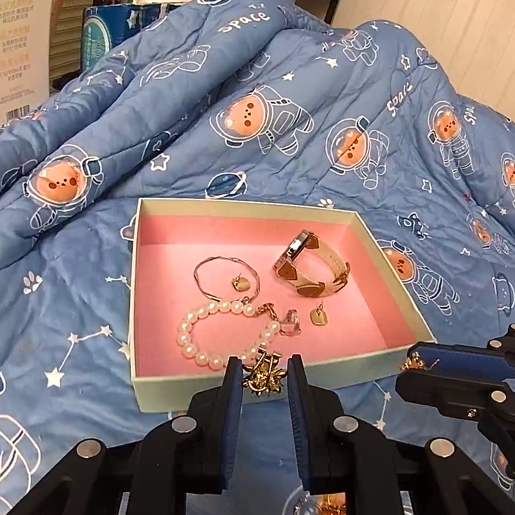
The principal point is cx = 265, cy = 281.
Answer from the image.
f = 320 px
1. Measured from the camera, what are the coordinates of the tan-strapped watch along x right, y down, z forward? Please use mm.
(31, 2, 250)
